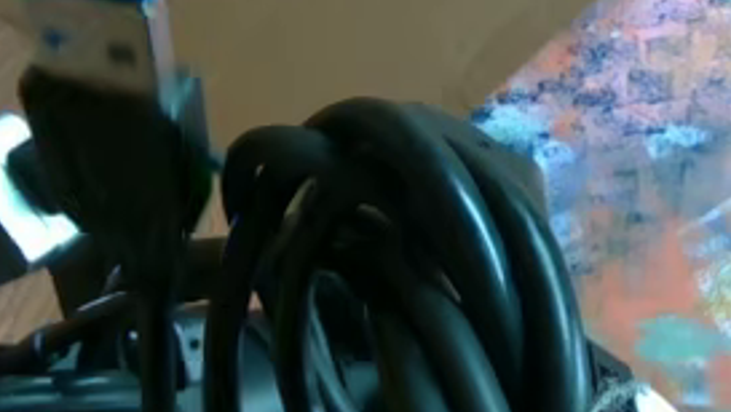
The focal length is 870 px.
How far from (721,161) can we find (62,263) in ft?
2.644

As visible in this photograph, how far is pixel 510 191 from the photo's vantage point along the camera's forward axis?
88mm

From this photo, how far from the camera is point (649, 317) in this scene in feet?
3.401

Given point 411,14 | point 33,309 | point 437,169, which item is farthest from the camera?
point 411,14

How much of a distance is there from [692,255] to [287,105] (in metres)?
0.493

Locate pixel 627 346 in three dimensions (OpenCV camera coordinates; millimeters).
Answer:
(328, 176, 1058)

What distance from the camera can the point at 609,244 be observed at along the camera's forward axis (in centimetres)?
98.4

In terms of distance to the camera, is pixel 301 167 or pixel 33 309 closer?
pixel 301 167

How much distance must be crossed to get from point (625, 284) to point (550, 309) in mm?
979

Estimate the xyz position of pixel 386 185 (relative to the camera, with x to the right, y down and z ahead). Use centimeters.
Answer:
(0.3, -0.2, 9.2)

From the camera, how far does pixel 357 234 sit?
9.5 centimetres

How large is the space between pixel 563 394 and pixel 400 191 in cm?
2.6

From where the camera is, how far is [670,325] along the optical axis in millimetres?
1041

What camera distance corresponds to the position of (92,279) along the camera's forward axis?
0.877ft

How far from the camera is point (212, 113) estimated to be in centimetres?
89.4

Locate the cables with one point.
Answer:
(394, 343)

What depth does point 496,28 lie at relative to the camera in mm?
829

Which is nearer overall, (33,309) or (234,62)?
(33,309)
